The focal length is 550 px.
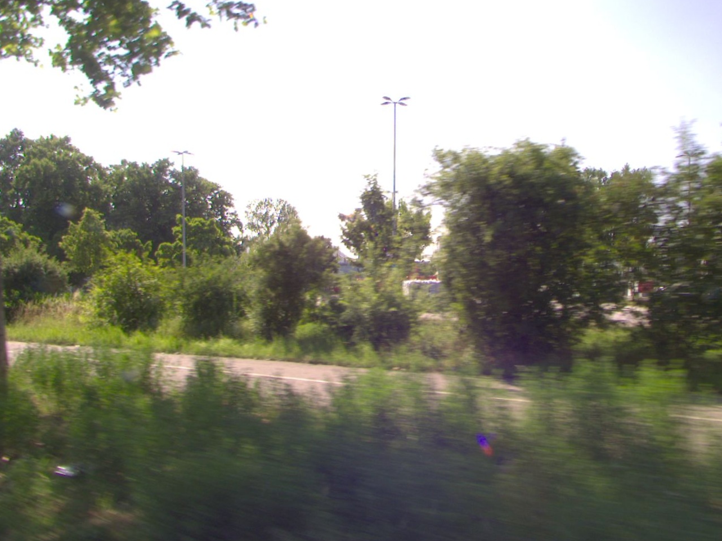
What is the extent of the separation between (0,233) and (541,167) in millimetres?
8146

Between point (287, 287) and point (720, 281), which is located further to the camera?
point (287, 287)

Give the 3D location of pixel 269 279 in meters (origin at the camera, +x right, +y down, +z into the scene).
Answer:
(-2.25, 0.22, 13.93)

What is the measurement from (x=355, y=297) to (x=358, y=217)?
30.0 ft

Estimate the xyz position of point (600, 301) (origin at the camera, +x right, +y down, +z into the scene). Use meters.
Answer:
(4.16, 0.51, 9.26)

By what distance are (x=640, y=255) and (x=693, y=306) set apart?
1196 mm

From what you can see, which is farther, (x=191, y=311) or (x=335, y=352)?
(x=191, y=311)

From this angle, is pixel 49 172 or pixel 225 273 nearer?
pixel 225 273

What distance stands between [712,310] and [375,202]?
47.6 feet

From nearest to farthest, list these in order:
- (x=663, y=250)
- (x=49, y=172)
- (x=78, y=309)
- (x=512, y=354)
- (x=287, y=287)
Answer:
(x=663, y=250) → (x=512, y=354) → (x=287, y=287) → (x=78, y=309) → (x=49, y=172)

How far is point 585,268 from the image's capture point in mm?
9711

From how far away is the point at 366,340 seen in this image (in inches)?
488

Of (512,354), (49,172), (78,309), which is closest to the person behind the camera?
(512,354)

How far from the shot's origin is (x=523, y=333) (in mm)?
9518

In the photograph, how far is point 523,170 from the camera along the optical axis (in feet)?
32.1

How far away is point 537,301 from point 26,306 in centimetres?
2094

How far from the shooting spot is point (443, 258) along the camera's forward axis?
9648 mm

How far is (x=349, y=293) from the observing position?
1216cm

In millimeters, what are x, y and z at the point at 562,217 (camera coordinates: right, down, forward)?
(3377, -861, 9032)

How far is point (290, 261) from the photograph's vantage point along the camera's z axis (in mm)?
13905

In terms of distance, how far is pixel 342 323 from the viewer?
41.4ft

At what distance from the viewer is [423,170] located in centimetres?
1096

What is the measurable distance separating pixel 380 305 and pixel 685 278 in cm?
624
